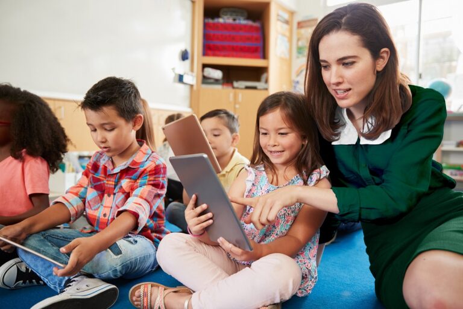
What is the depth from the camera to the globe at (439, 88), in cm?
308.0
